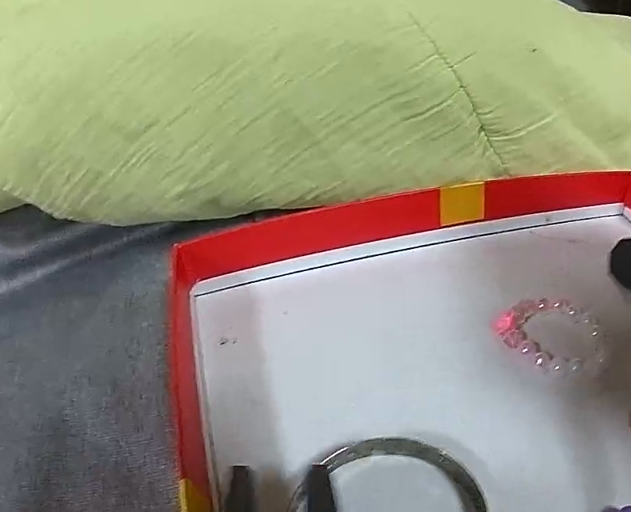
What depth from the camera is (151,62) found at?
0.21 meters

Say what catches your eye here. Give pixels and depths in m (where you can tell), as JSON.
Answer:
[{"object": "green quilt", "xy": [234, 82], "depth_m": 0.220}, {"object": "clear bead bracelet", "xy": [550, 338]}, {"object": "red tray", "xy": [187, 367], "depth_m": 0.168}]

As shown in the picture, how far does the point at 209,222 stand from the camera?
28.0 centimetres

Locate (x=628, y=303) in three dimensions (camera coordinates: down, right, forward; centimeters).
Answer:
(1.5, 14.9, 19.6)

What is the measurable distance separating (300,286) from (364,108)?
9.6cm

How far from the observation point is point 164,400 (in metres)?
0.18

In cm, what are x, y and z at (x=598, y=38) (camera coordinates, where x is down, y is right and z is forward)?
(-15.4, 18.7, 26.0)

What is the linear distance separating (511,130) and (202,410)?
217 mm

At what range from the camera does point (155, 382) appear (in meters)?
0.19

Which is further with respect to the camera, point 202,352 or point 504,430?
point 202,352

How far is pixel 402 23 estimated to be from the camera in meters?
0.23

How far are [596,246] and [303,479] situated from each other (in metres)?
0.20

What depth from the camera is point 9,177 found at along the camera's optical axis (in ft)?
0.68

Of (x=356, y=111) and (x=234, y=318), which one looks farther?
(x=356, y=111)

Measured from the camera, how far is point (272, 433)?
16.0 cm

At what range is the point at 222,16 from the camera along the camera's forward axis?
212 mm

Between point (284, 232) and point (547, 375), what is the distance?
128 mm

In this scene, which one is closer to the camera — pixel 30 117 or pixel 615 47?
pixel 30 117
